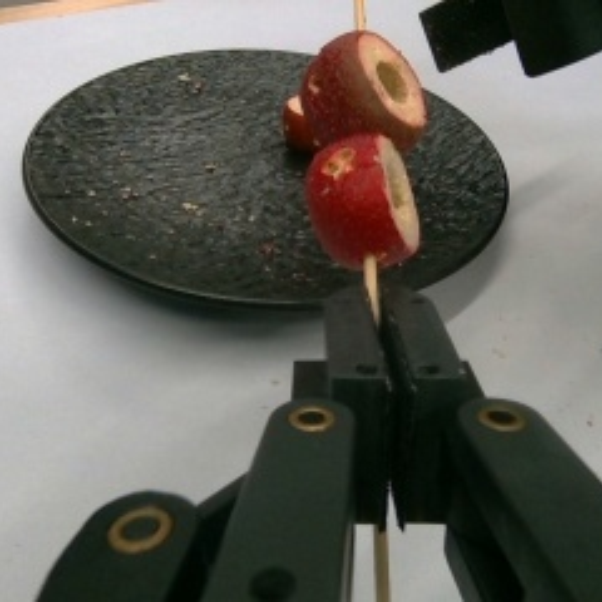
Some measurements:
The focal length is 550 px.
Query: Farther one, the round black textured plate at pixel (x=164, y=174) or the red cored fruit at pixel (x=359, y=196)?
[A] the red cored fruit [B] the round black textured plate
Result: [B] the round black textured plate
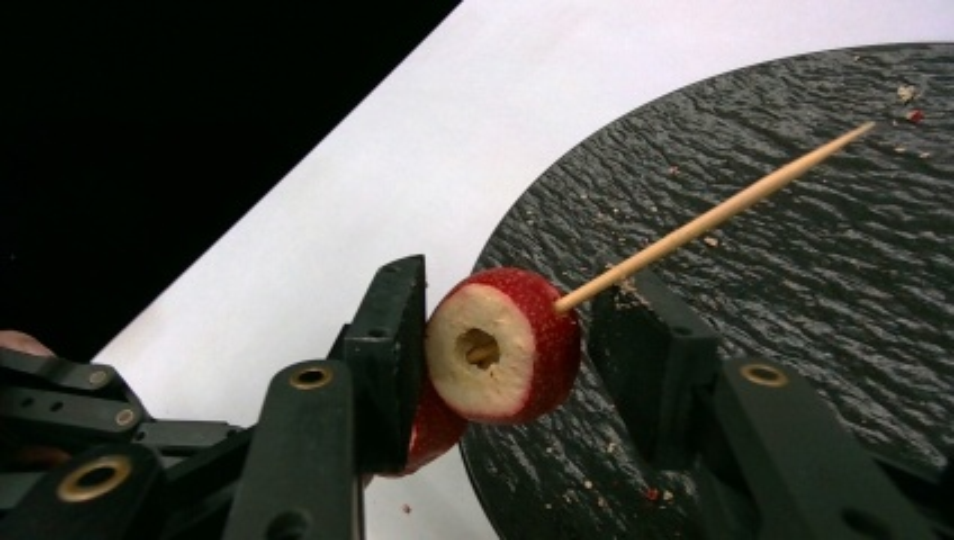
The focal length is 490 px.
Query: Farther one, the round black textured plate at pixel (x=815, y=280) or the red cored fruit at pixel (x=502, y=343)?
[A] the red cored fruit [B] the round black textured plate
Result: [B] the round black textured plate
